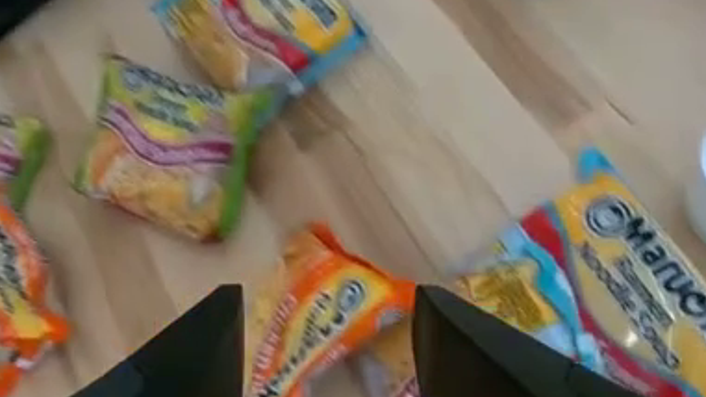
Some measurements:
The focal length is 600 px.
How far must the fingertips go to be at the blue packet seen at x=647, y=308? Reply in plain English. Distance from the fingertips to the blue packet seen at x=647, y=308: 24 cm.
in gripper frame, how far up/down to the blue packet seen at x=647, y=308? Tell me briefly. Move the gripper 9 cm down.
